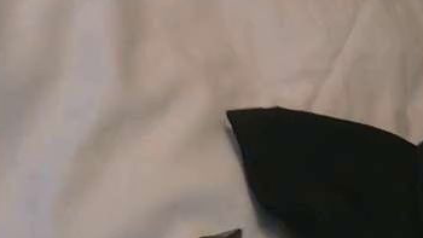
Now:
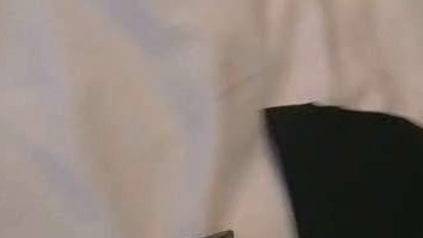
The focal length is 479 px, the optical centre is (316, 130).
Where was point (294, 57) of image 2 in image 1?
[58, 63]
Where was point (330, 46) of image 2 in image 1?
[124, 40]
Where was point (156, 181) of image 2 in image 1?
out of view
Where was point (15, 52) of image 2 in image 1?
out of view
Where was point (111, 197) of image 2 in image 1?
out of view
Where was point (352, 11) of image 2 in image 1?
out of view
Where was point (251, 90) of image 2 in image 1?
out of view
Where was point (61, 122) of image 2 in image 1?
out of view
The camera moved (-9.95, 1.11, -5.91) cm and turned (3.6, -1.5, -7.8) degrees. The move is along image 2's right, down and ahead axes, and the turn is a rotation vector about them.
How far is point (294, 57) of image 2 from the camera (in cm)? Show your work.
Match in image 1: (58, 63)
Lens distortion: small
Without the rotation = (58, 63) rotated by (-3.6, 1.5, 7.8) degrees = (85, 61)
Parallax in x = 85 − 294 = -209 px
Pixels from centre = 85 − 316 = -231 px
Depth = (focal length × move right − pixels from centre × move ahead) / parallax = (479 × (-9.95) − (-231) × (-5.91)) / (-209) = (-4766.05 − 1365.21) / (-209) = -6131.26 / (-209) = 29.3 cm
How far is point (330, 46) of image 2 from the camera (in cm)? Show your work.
Match in image 1: (124, 40)
Lens distortion: small
Without the rotation = (124, 40) rotated by (-3.6, 1.5, 7.8) degrees = (152, 48)
Parallax in x = 152 − 330 = -178 px
Pixels from centre = 152 − 316 = -164 px
Depth = (focal length × move right − pixels from centre × move ahead) / parallax = (479 × (-9.95) − (-164) × (-5.91)) / (-178) = (-4766.05 − 969.24) / (-178) = -5735.29 / (-178) = 32.2 cm
